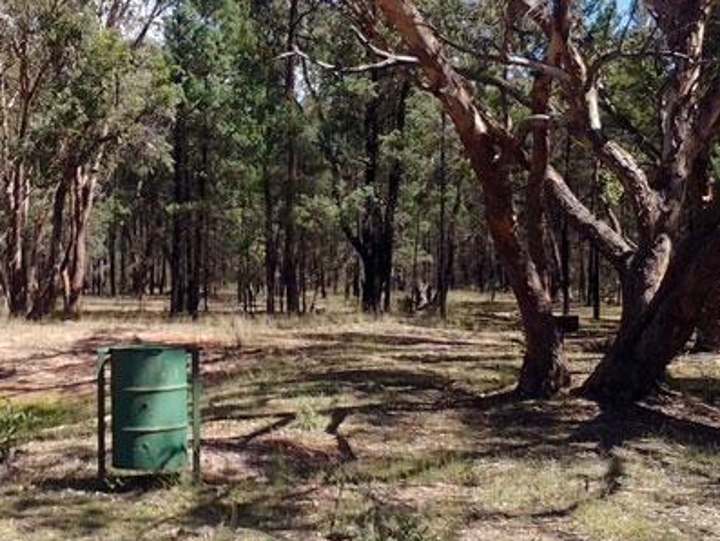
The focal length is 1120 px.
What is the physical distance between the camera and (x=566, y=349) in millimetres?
20806

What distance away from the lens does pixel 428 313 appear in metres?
32.3

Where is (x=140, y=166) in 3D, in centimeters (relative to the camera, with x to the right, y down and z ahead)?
(-651, -310, 3274)

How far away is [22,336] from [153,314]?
36.6 ft

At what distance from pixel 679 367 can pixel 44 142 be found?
1736 cm

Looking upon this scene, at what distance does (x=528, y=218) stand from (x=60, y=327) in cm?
1250

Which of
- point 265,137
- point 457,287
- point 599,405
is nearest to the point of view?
point 599,405

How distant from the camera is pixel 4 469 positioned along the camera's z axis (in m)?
9.44

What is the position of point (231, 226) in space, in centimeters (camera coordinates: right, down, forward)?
(-441, -152, 3805)

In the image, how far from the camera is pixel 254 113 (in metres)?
33.1

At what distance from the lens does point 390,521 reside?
24.3ft

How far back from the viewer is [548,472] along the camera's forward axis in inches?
379

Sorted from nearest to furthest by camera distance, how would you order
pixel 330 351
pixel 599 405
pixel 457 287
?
pixel 599 405, pixel 330 351, pixel 457 287

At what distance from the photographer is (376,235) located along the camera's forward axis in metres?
35.5

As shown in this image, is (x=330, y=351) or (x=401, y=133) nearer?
(x=330, y=351)

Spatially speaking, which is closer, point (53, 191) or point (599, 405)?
point (599, 405)

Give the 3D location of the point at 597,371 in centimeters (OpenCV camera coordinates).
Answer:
(271, 116, 1337)

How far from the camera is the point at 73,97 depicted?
27.3 meters

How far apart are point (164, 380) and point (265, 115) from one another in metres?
25.3

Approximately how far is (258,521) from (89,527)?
1.18 metres

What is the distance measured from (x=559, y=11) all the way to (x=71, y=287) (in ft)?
72.3

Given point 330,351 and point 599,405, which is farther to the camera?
point 330,351

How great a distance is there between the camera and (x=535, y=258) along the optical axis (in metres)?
13.4
